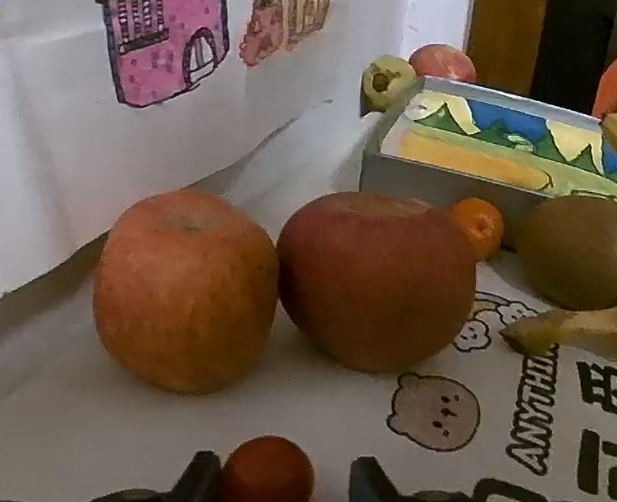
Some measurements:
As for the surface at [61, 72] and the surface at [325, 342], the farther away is the surface at [325, 342].
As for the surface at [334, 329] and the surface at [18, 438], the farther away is the surface at [334, 329].
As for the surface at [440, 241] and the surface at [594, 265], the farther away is the surface at [594, 265].
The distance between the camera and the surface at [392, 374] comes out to 215 millimetres.
